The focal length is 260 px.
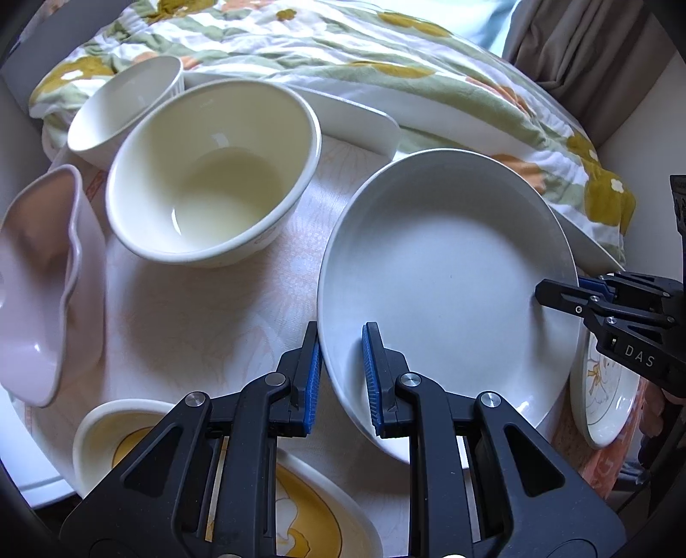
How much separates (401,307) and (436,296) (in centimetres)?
2.3

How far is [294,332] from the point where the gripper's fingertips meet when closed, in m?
0.028

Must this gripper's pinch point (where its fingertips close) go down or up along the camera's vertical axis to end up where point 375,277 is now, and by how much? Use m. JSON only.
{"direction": "up", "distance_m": 0.027}

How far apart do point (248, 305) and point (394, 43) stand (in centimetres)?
78.6

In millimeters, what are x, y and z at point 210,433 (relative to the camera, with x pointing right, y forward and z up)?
(-40, 60, -51)

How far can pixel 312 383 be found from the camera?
3.17 inches

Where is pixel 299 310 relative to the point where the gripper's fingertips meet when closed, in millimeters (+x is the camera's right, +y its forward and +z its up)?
(-24, 12, 9)

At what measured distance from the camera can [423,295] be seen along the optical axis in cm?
14.1

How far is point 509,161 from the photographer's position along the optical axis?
439 mm

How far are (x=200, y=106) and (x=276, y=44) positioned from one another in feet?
1.947

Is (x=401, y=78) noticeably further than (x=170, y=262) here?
Yes

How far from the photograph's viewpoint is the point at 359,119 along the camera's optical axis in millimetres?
160

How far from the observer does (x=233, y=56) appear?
1.578 feet

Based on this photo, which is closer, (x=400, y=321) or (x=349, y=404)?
(x=349, y=404)

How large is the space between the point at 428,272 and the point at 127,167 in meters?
0.183

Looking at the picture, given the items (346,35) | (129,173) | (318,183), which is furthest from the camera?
(346,35)

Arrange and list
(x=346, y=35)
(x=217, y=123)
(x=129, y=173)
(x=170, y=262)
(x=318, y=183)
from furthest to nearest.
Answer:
(x=346, y=35), (x=318, y=183), (x=217, y=123), (x=129, y=173), (x=170, y=262)

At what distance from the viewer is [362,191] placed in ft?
0.396

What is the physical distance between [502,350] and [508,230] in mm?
81

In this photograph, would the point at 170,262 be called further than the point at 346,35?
No

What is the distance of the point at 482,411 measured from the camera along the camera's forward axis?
0.060m

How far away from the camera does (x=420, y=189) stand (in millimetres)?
142

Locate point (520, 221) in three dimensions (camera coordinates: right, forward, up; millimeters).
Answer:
(123, 153, 29)

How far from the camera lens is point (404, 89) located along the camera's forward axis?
38.9cm

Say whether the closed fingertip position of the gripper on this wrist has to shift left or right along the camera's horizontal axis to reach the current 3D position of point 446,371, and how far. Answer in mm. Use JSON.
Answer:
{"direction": "right", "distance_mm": 59}

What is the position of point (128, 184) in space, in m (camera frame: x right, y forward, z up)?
(-0.116, 0.104, 0.042)
